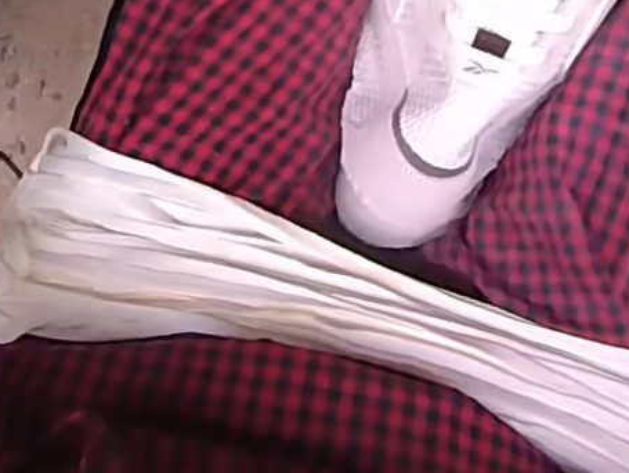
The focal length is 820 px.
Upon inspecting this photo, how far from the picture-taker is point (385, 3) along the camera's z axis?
394 mm

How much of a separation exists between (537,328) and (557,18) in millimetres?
136

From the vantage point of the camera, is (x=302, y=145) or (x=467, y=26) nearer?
(x=467, y=26)

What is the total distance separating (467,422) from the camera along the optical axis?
33.1cm

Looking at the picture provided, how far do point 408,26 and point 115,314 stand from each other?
0.189 meters

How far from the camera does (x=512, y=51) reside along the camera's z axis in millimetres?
357

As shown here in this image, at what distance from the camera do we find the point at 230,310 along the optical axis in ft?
1.188

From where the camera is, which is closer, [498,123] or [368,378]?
[368,378]

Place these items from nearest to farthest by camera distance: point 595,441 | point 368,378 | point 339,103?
1. point 368,378
2. point 595,441
3. point 339,103

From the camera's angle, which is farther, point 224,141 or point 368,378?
point 224,141

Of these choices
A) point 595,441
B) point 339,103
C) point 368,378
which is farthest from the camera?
point 339,103

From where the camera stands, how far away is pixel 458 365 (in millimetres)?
366

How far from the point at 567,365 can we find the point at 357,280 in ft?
0.332

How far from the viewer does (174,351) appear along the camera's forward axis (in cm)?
33.2

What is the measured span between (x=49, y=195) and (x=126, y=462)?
0.569ft

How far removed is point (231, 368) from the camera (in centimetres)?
32.7

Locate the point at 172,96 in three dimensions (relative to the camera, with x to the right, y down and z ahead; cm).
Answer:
(-6.4, -6.3, 37.0)

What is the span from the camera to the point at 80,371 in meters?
0.326

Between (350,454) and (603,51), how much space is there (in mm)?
212

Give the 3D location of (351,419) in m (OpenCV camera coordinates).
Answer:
(0.015, 0.071, 0.318)

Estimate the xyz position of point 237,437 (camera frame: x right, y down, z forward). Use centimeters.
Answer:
(-2.9, 7.6, 30.7)

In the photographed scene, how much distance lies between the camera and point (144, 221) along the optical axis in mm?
380

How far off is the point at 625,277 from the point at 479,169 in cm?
8.9
